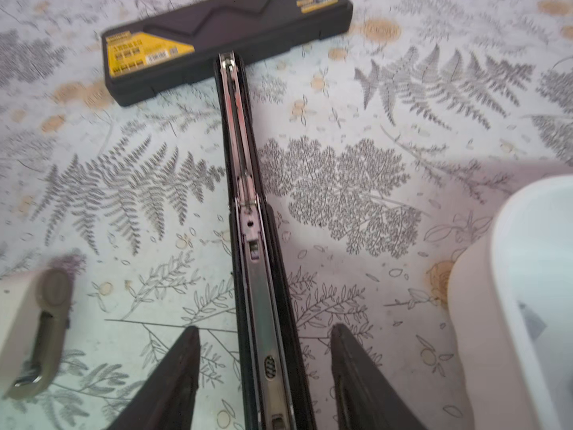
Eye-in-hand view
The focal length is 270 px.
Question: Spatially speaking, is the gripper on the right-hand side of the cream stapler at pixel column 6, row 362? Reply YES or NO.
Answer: YES.

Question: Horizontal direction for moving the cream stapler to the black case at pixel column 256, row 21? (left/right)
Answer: Right.

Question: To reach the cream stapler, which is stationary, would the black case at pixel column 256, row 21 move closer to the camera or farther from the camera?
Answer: Closer.

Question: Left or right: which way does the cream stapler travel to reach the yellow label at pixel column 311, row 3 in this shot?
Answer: Right.

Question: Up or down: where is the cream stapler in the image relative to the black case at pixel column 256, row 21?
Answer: Down.

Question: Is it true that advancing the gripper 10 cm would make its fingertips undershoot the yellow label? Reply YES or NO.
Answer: YES.

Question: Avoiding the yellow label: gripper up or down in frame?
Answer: Down.

